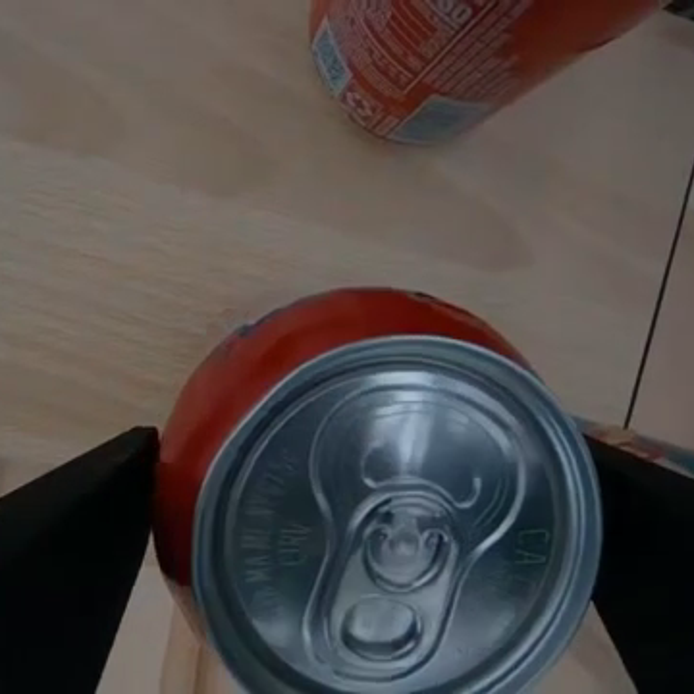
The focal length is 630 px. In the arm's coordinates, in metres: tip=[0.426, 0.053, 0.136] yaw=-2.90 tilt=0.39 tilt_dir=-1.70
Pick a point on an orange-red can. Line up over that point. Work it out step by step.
Orange-red can: at (386, 511)
Where the gripper would land: (360, 461)
Gap right in the image ≈ -0.003 m
Gap up in the image ≈ -0.002 m
Image right, in the arm's axes = (cos(yaw), sin(yaw)) = (cos(-2.90), sin(-2.90)) = (-0.971, -0.239)
Image up, in the arm's axes = (-sin(yaw), cos(yaw)) = (0.239, -0.971)
Move = gap right × image right + gap up × image up = -0.003 × (-0.971, -0.239) + (-0.002) × (0.239, -0.971) = (0.002, 0.003) m
Goal = tip + move = (0.426, 0.053) + (0.002, 0.003) = (0.428, 0.056) m
Length of the move = √(0.002² + 0.003²) = 0.004 m
Lined up before the move (within 0.02 m)? 0.004 < 0.02, so yes
